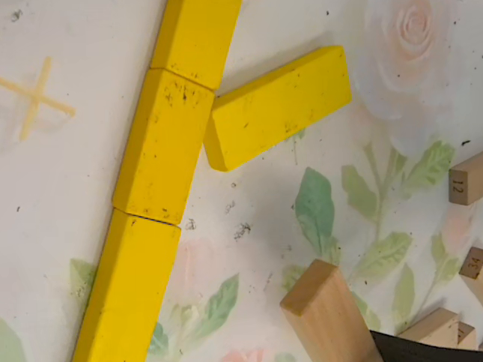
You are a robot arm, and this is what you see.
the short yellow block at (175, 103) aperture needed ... 0.032 m
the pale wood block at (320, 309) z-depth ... 0.229 m
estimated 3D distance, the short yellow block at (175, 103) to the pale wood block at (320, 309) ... 0.109 m
